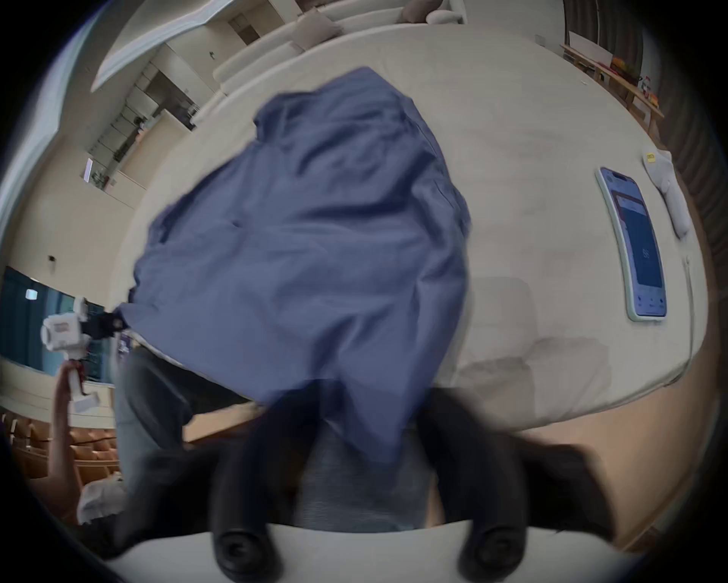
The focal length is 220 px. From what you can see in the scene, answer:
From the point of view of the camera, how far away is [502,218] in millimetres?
141

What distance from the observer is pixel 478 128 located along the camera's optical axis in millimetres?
159

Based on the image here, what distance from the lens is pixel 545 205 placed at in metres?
0.13

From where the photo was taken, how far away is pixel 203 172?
32.1 centimetres

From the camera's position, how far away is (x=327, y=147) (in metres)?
0.17

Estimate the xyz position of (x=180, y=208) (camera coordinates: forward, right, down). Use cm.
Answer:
(22.8, -27.0, -12.3)

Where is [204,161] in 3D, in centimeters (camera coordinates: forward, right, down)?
(34.7, -36.5, -30.0)

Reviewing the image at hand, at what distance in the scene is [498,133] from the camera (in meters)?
0.15

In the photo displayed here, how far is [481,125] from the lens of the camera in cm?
15.8

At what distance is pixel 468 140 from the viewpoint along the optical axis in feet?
0.53

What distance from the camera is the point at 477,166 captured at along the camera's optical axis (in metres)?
0.15

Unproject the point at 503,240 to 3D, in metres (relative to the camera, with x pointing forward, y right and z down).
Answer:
(0.139, 0.106, -0.039)
